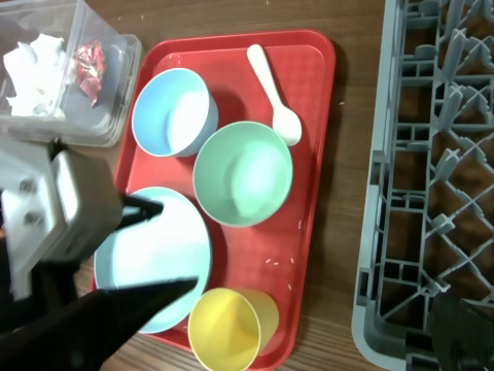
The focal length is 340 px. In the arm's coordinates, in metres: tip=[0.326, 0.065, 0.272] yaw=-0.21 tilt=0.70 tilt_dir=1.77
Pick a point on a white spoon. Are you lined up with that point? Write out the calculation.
White spoon: pixel (287, 125)
Where the gripper would land if lowered vertically: (357, 269)
Gap right in the picture ≈ -0.074 m
Gap up in the picture ≈ 0.171 m
Picture right, in the arm's axes = (cos(yaw), sin(yaw)) = (cos(-0.21), sin(-0.21)) = (0.978, -0.208)
Picture up, in the arm's axes = (-sin(yaw), cos(yaw)) = (0.208, 0.978)
Move = gap right × picture right + gap up × picture up = -0.074 × (0.978, -0.208) + 0.171 × (0.208, 0.978) = (-0.037, 0.183) m
New position = tip + move = (0.326, 0.065) + (-0.037, 0.183) = (0.289, 0.248) m
Length of the move = √((-0.037)² + 0.183²) = 0.187 m
Lined up (within 0.02 m)? 0.187 ≥ 0.02, so no
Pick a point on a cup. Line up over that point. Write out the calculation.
Cup: pixel (235, 315)
Where the gripper would land if lowered vertically: (357, 269)
Gap right in the picture ≈ -0.130 m
Gap up in the picture ≈ -0.050 m
Picture right, in the arm's axes = (cos(yaw), sin(yaw)) = (cos(-0.21), sin(-0.21)) = (0.978, -0.208)
Picture up, in the arm's axes = (-sin(yaw), cos(yaw)) = (0.208, 0.978)
Move = gap right × picture right + gap up × picture up = -0.130 × (0.978, -0.208) + (-0.050) × (0.208, 0.978) = (-0.138, -0.022) m
New position = tip + move = (0.326, 0.065) + (-0.138, -0.022) = (0.188, 0.043) m
Length of the move = √((-0.138)² + (-0.022)²) = 0.140 m
Lined up before the move (within 0.02 m)? 0.140 ≥ 0.02, so no
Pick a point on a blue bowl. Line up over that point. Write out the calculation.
Blue bowl: pixel (175, 109)
Where the gripper would land if lowered vertically: (357, 269)
Gap right in the picture ≈ -0.242 m
Gap up in the picture ≈ 0.217 m
Picture right, in the arm's axes = (cos(yaw), sin(yaw)) = (cos(-0.21), sin(-0.21)) = (0.978, -0.208)
Picture up, in the arm's axes = (-sin(yaw), cos(yaw)) = (0.208, 0.978)
Move = gap right × picture right + gap up × picture up = -0.242 × (0.978, -0.208) + 0.217 × (0.208, 0.978) = (-0.192, 0.263) m
New position = tip + move = (0.326, 0.065) + (-0.192, 0.263) = (0.134, 0.328) m
Length of the move = √((-0.192)² + 0.263²) = 0.326 m
Lined up before the move (within 0.02 m)? 0.326 ≥ 0.02, so no
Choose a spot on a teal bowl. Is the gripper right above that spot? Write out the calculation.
Teal bowl: pixel (244, 164)
Where the gripper would land if lowered vertically: (357, 269)
Gap right in the picture ≈ -0.133 m
Gap up in the picture ≈ 0.128 m
Picture right, in the arm's axes = (cos(yaw), sin(yaw)) = (cos(-0.21), sin(-0.21)) = (0.978, -0.208)
Picture up, in the arm's axes = (-sin(yaw), cos(yaw)) = (0.208, 0.978)
Move = gap right × picture right + gap up × picture up = -0.133 × (0.978, -0.208) + 0.128 × (0.208, 0.978) = (-0.103, 0.153) m
New position = tip + move = (0.326, 0.065) + (-0.103, 0.153) = (0.223, 0.218) m
Length of the move = √((-0.103)² + 0.153²) = 0.184 m
Lined up (within 0.02 m)? 0.184 ≥ 0.02, so no
